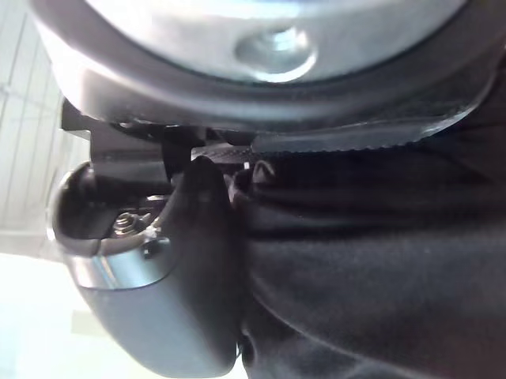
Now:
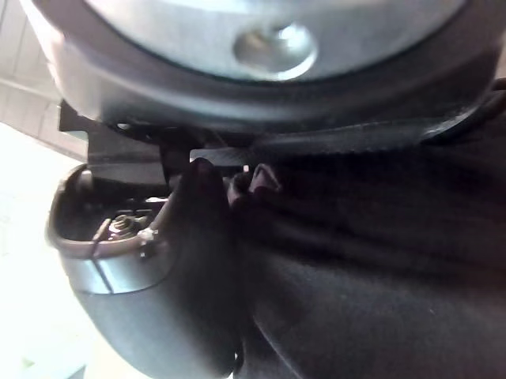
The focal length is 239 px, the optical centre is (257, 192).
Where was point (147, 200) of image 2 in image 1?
moved
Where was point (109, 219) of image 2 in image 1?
on the gripper
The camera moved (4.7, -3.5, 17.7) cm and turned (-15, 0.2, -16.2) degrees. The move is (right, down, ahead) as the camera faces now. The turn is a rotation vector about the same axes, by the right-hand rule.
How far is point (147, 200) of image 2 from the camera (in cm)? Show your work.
Match in image 1: it moved, so can't triangulate
Depth by eye: about 6.8 cm
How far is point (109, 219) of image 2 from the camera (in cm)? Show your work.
Match in image 1: it moves with the camera, so can't triangulate
Depth by eye: about 6.2 cm
